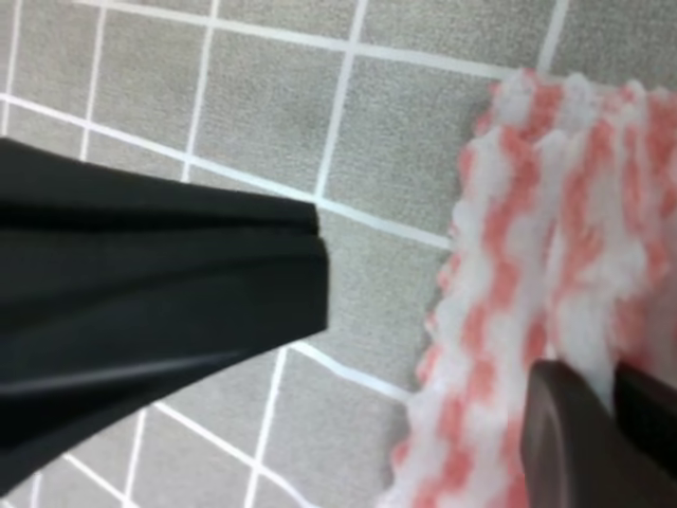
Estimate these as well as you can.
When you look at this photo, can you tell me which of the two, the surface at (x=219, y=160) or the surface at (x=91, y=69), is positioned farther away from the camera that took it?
the surface at (x=91, y=69)

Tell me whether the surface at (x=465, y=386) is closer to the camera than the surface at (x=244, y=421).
yes

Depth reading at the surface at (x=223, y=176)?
7.1 inches

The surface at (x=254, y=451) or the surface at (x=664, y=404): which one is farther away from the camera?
the surface at (x=254, y=451)

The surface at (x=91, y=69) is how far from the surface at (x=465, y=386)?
6.0 inches

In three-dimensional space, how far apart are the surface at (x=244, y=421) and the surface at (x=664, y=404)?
4.4 inches

